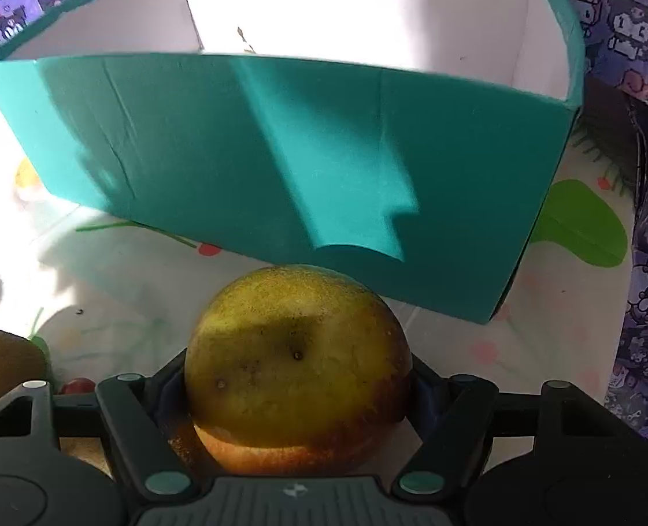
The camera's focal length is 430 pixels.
Of pixel (x=416, y=292) and pixel (x=111, y=226), which has the smaller depth? Answer in a sentence.
Of pixel (x=416, y=292) and pixel (x=111, y=226), nearest the camera position is pixel (x=416, y=292).
Of pixel (x=408, y=502) and pixel (x=136, y=265), which has the smaller depth? Answer in a sentence.
Of pixel (x=408, y=502) and pixel (x=136, y=265), nearest the camera position is pixel (x=408, y=502).
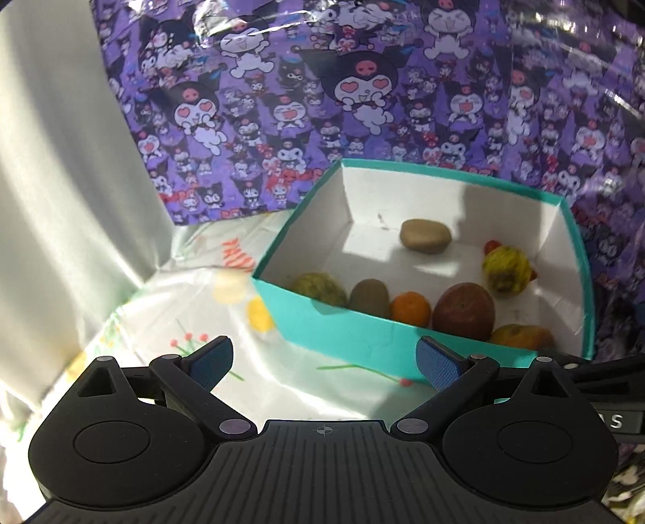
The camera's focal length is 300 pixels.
Of pixel (x=136, y=132) and pixel (x=339, y=310), which has the smaller depth? Answer in a sentence.
Of pixel (x=136, y=132) and pixel (x=339, y=310), nearest the camera position is pixel (x=339, y=310).
Of pixel (x=397, y=135) and pixel (x=414, y=317), which has the smaller depth? Answer in a sentence.
Of pixel (x=397, y=135) and pixel (x=414, y=317), nearest the camera position is pixel (x=414, y=317).
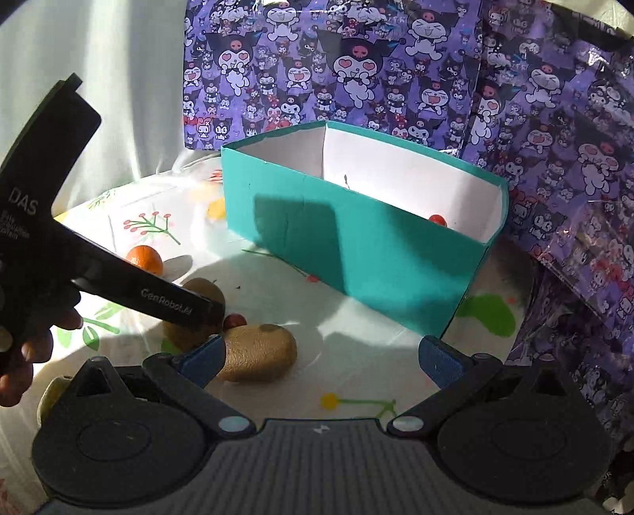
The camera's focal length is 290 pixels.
Of pixel (x=338, y=45) and pixel (x=244, y=113), which has the smaller depth? Answer in a sentence.
Of pixel (x=338, y=45) and pixel (x=244, y=113), nearest the camera position is pixel (x=338, y=45).
Of pixel (x=511, y=297) and pixel (x=310, y=382), which has the smaller depth? Answer in a sentence.
Of pixel (x=511, y=297) and pixel (x=310, y=382), nearest the camera position is pixel (x=310, y=382).
